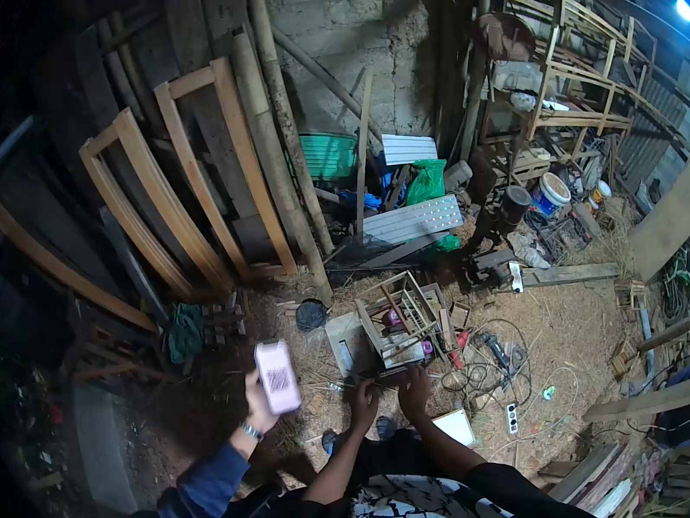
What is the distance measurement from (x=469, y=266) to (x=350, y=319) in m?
0.79

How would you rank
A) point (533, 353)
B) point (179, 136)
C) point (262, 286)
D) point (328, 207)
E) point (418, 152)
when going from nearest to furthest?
1. point (179, 136)
2. point (533, 353)
3. point (418, 152)
4. point (328, 207)
5. point (262, 286)

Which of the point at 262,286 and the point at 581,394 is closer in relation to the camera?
the point at 581,394

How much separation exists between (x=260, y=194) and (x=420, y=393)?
1237 mm

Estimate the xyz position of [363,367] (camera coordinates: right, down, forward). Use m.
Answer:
(0.096, 0.623, 1.427)

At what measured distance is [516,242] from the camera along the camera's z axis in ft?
5.32

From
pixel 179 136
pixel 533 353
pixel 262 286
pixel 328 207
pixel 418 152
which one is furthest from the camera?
pixel 262 286

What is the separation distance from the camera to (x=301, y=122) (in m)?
1.68

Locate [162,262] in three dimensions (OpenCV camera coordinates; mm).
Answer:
(-1289, 17, 1544)

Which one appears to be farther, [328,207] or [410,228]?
[328,207]

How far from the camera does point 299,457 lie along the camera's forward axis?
115.4 cm

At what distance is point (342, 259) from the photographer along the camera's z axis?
162.4cm

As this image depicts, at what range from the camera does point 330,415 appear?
4.321ft

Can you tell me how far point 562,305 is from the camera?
1.42 metres

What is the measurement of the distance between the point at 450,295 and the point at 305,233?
3.102 feet

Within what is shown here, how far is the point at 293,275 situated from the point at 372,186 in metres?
0.80

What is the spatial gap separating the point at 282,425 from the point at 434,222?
61.03 inches

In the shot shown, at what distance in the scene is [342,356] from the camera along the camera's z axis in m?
1.45

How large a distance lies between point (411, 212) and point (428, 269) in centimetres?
38.3

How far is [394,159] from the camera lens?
1.51 meters

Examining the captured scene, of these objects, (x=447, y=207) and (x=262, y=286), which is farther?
(x=262, y=286)

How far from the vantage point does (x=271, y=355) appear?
494 millimetres

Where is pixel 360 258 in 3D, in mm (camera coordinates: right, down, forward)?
(93, -4, 1621)
